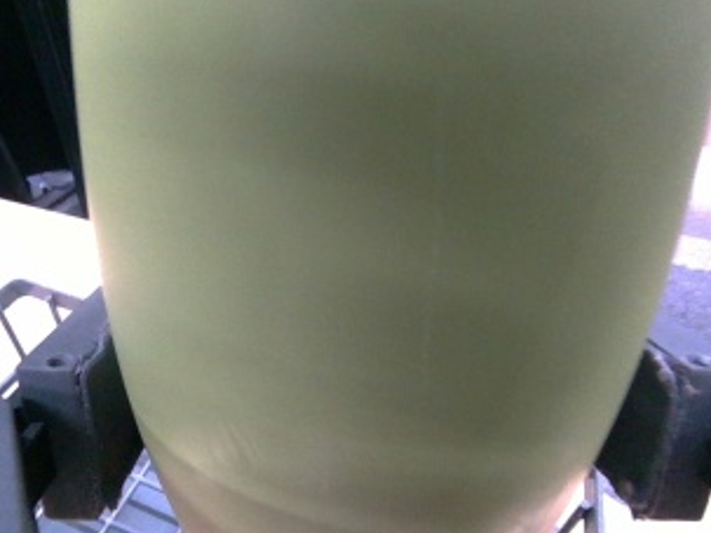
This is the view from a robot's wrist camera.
The pale green bottle at (400, 257) appears at a camera distance of 47 mm.
Along the camera's viewing axis, pixel (12, 437) is 57 mm out.
Pixel (165, 374) sits 58 mm from the camera.
Of pixel (24, 135) and pixel (578, 118), the one farther from the camera is pixel (24, 135).
Along the camera's viewing axis, pixel (99, 503) is 72 mm out.
The distance between the lens and pixel (64, 407) is 66 mm.
Pixel (273, 332) appears at a camera distance of 51 mm.
